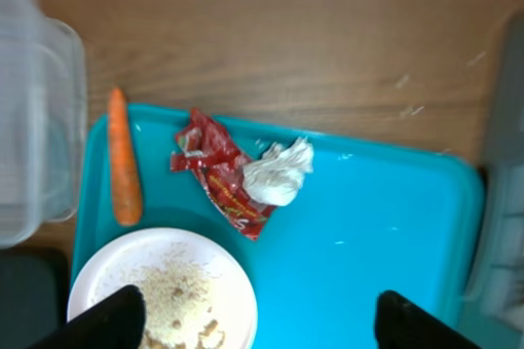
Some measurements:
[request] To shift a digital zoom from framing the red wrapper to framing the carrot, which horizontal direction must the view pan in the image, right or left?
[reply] Left
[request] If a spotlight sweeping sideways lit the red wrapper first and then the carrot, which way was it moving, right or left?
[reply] Left
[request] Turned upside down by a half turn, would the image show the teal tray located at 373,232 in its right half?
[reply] No
